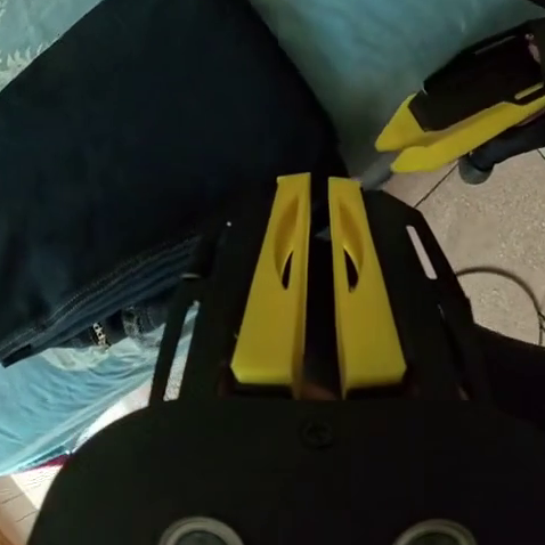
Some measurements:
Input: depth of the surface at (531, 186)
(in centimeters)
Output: 98.0 centimeters
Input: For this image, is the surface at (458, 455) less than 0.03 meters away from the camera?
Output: no
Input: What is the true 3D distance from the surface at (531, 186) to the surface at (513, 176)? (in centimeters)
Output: 9.8 centimeters
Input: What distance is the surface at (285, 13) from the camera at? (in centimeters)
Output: 34.5 centimeters
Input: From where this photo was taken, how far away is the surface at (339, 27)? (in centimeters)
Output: 33.6 centimeters
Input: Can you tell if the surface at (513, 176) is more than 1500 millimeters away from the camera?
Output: no
